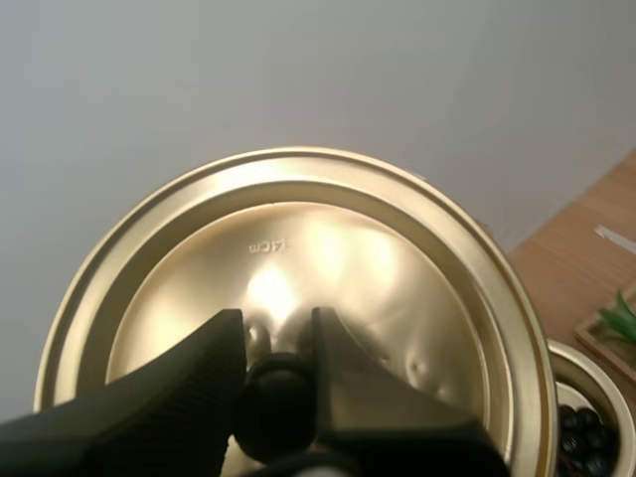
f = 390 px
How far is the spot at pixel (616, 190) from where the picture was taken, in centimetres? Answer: 51.8 cm
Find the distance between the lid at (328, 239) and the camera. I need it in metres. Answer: 0.142 m
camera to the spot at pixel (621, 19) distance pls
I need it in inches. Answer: 16.6 in
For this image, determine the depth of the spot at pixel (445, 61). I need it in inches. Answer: 14.7 in
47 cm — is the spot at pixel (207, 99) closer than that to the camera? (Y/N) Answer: Y
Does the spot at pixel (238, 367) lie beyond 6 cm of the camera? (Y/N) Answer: Y
